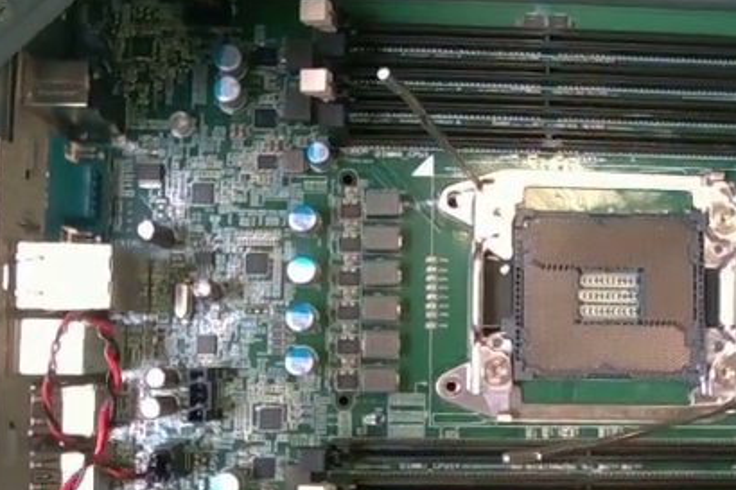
- I'd like to know the width of the square metal CPU socket located at (607,284). Use a full sentence.
- In reality, the square metal CPU socket located at (607,284) is 5.9 cm wide.
